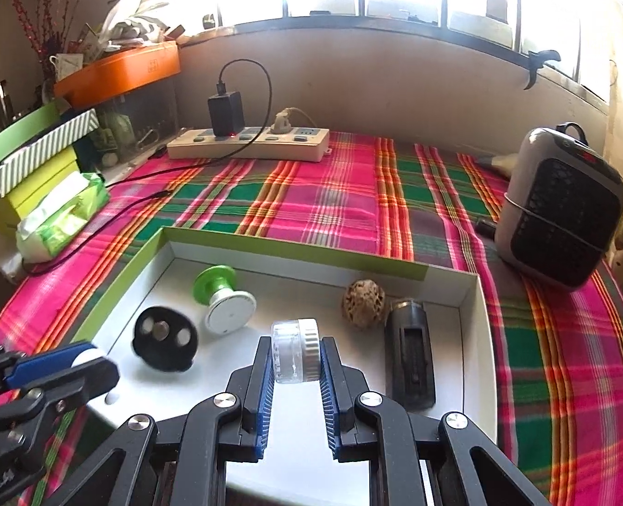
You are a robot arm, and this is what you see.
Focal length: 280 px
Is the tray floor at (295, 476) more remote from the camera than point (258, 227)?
no
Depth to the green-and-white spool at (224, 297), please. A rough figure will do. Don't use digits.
six inches
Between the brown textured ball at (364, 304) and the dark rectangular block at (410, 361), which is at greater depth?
the brown textured ball
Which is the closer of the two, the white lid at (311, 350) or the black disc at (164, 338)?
the white lid
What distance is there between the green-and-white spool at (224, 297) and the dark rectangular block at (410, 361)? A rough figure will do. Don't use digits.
four inches
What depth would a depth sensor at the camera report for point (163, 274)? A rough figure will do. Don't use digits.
eight inches
